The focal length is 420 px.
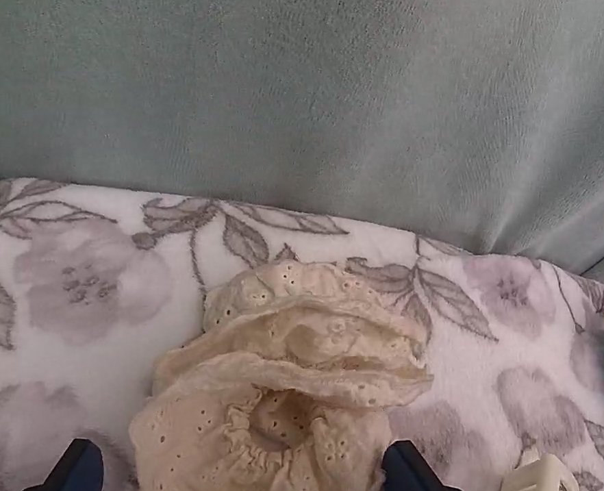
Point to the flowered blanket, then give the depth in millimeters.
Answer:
(50, 357), 135 millimeters

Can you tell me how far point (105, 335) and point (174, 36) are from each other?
12.0 cm

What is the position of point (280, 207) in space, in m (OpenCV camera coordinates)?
(-0.011, -0.020, 0.218)

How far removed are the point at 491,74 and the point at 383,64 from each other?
4.8 cm

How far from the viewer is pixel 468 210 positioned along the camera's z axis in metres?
0.220

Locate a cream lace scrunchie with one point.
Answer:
(276, 432)

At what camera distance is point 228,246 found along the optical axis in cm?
19.4

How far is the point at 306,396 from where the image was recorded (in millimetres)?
123

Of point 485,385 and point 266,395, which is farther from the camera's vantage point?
point 485,385

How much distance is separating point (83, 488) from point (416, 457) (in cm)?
8.4

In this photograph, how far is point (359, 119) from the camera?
0.586ft

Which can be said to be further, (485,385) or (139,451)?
(485,385)

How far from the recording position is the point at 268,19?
0.464ft

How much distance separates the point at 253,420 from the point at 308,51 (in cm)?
13.6

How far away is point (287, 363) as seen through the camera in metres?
0.111

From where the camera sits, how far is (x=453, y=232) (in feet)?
0.766

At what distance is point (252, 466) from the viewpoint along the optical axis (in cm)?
11.1

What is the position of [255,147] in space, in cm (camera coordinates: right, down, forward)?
(-2.0, -4.5, 18.9)

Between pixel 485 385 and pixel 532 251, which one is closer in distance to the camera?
pixel 485 385
